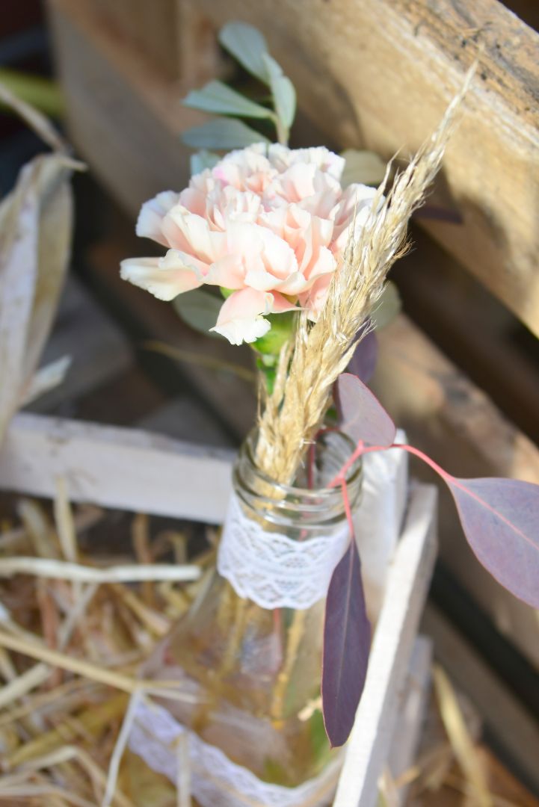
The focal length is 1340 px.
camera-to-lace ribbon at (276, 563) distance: 45.8 cm
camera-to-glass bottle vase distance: 48.8 cm
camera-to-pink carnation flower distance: 39.5 cm
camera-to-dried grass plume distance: 38.6 cm
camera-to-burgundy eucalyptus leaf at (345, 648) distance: 43.7 cm
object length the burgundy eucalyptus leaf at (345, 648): 6.7 cm
